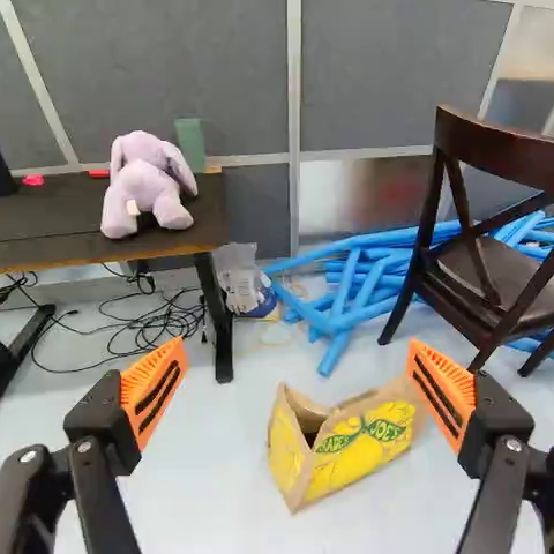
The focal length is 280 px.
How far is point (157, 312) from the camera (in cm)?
137.0
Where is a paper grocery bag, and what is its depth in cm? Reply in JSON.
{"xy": [323, 449], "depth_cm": 69.8}
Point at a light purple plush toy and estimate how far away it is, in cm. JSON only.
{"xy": [149, 170], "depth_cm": 66.0}
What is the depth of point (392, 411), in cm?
76.6
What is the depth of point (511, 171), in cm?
49.7
